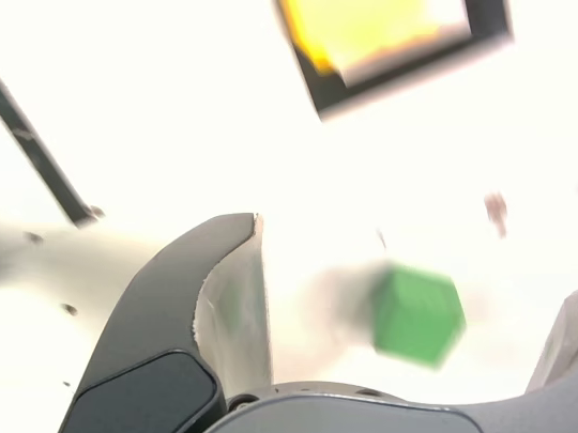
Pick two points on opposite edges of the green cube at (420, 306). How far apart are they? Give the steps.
Real size ≈ 5.3 cm
Edge pixels: (405, 357), (430, 274)
Size in pixels = √((430 - 405)² + (357 - 274)²) = 87 px
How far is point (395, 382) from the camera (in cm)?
30.9
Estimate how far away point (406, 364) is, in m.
0.299
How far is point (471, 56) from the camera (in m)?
0.197
